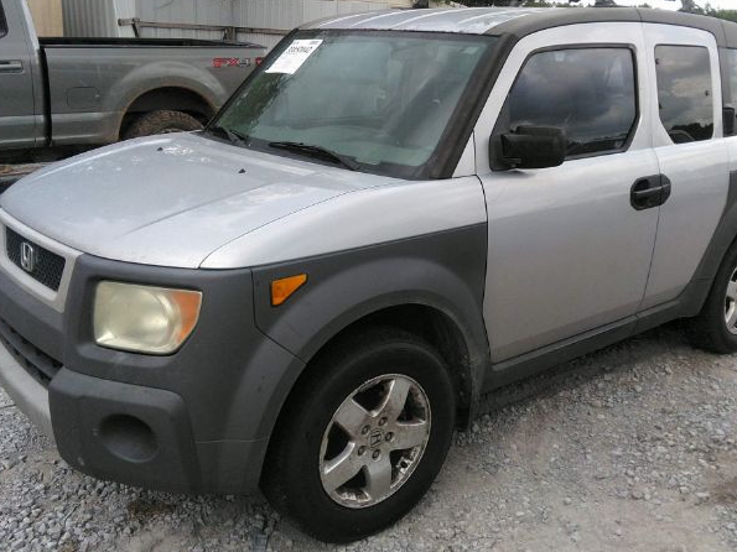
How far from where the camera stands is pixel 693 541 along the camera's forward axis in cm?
304

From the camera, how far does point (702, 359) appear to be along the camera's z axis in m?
4.69

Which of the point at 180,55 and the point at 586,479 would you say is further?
the point at 180,55

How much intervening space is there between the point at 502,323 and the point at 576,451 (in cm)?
80

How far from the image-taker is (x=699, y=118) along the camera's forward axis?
4110 mm

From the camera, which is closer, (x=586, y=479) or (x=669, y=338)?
(x=586, y=479)

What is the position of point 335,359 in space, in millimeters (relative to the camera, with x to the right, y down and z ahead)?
(-106, 270, 2708)

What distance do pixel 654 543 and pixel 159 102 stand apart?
20.9ft

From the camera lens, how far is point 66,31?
15470 mm

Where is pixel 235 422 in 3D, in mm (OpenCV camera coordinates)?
(-392, 435, 2520)

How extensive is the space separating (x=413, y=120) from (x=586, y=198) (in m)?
0.83

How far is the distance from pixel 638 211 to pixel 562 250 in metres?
0.55

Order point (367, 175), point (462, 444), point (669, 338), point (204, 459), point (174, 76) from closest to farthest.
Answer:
point (204, 459) → point (367, 175) → point (462, 444) → point (669, 338) → point (174, 76)

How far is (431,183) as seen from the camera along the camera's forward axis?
2.96 metres

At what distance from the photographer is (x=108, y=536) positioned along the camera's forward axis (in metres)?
3.01

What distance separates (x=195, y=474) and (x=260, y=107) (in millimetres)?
1869

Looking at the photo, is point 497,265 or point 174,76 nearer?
point 497,265

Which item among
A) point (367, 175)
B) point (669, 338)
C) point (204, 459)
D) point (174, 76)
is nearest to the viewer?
point (204, 459)

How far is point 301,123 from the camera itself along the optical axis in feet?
11.6

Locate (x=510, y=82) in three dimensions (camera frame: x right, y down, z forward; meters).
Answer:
(0.56, -0.77, 3.22)

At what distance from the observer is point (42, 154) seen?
7682mm

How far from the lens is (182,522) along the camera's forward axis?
3.10m

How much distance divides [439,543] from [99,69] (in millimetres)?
5872
